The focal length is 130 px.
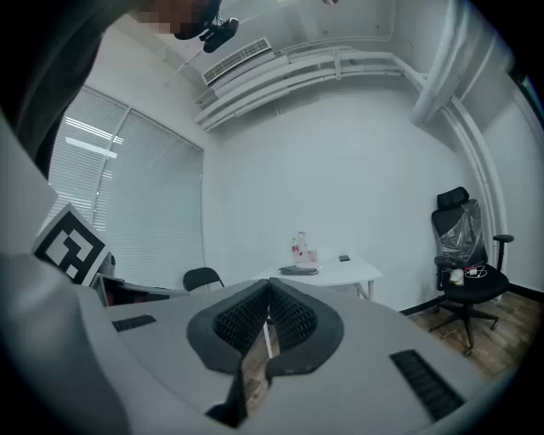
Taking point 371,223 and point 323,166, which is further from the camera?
point 323,166

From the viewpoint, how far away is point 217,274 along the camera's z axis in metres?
1.348

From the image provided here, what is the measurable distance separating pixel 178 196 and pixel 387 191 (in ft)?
7.044

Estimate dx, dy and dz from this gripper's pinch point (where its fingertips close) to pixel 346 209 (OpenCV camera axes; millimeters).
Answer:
(711, -115, 984)

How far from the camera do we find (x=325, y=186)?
1.184 meters

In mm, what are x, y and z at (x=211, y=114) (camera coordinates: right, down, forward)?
(-903, -1548, 1536)

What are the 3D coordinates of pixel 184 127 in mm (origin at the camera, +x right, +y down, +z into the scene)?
(-1185, -1219, 1362)

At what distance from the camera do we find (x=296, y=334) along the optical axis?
6.0cm

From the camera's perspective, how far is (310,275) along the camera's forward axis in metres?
0.765

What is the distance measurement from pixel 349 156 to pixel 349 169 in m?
0.146

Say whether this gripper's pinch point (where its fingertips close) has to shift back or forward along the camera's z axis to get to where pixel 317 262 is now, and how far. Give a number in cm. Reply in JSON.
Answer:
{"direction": "forward", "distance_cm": 97.4}

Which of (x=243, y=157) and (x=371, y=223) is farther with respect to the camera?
(x=243, y=157)

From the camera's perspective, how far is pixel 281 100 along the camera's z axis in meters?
1.524

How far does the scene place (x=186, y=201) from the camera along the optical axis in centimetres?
132.6

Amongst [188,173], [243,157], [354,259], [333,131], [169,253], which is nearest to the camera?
[354,259]

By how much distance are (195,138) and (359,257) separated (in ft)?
7.999

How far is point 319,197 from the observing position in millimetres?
1201

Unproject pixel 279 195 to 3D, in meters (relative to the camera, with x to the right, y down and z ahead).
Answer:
(0.091, -0.219, 1.367)

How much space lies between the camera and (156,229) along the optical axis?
0.976m

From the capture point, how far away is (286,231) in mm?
1294

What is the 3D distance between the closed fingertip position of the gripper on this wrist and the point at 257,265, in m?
1.383

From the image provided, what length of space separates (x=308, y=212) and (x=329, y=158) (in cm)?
61.2

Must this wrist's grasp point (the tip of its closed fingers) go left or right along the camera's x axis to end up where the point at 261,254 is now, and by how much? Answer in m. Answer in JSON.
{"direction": "left", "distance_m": 0.097}

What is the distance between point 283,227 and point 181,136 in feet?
5.643

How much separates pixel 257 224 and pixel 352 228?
3.211 feet

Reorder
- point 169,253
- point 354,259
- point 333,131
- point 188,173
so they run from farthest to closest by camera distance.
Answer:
1. point 188,173
2. point 333,131
3. point 169,253
4. point 354,259
